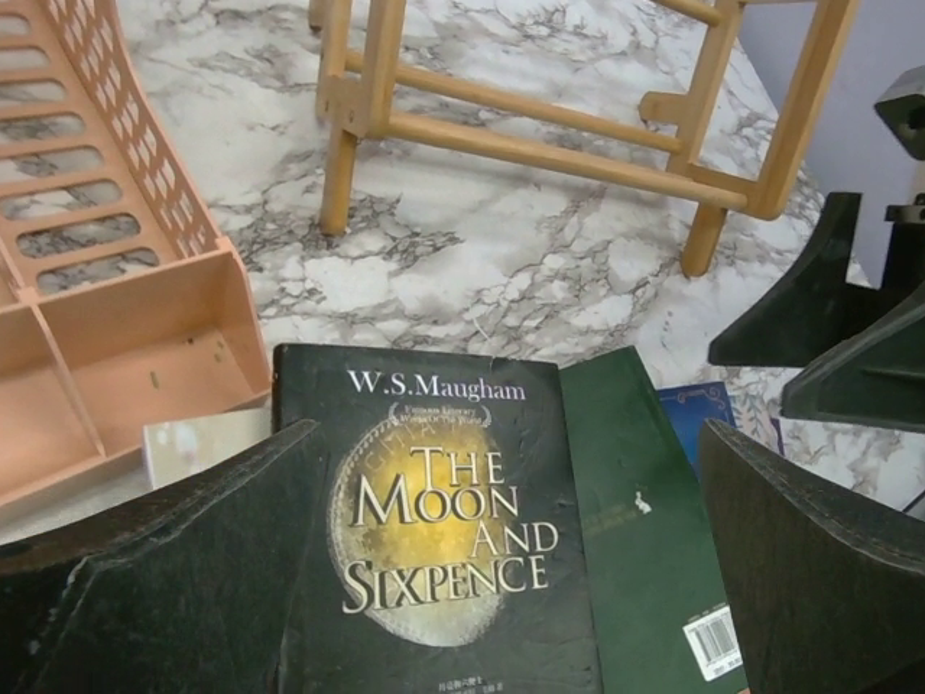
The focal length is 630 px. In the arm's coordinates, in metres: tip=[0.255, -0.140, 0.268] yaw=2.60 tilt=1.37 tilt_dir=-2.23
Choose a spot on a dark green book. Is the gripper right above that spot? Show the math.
Dark green book: at (664, 628)
Where the gripper would land: (345, 538)
Error right in the picture ≈ 0.196 m
Error up in the picture ≈ -0.030 m
Picture right, in the arm's axes = (cos(yaw), sin(yaw)) = (cos(2.60), sin(2.60)) = (-0.857, 0.516)
Picture up, in the arm's axes = (-sin(yaw), cos(yaw)) = (-0.516, -0.857)
Move = error right * picture right + error up * picture up = 0.196 * (-0.857, 0.516) + (-0.030) * (-0.516, -0.857) = (-0.152, 0.127) m
Goal = tip + move = (0.255, -0.140) + (-0.152, 0.127) = (0.103, -0.013) m
Length of the move = sqrt((-0.152)^2 + 0.127^2) = 0.198 m
Lined up (within 0.02 m)? 0.198 >= 0.02, so no
